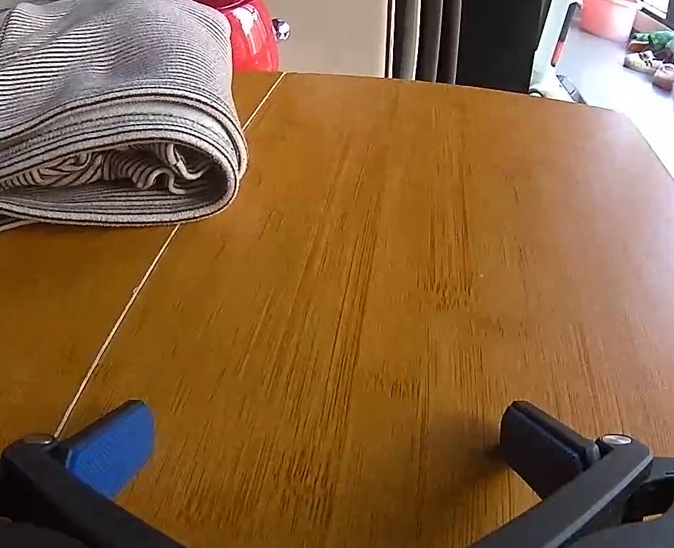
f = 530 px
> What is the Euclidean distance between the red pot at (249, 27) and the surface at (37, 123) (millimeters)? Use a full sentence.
Going straight from the red pot at (249, 27) to the surface at (37, 123) covers 373 mm.
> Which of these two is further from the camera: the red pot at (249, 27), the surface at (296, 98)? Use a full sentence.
Ranking the red pot at (249, 27) and the surface at (296, 98) by depth, the farther comes out as the red pot at (249, 27).
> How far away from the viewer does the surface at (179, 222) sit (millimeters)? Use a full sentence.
The camera's distance to the surface at (179, 222) comes out to 238 mm.
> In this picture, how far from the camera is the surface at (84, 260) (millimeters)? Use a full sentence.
The estimated depth of the surface at (84, 260) from the camera is 218 mm.
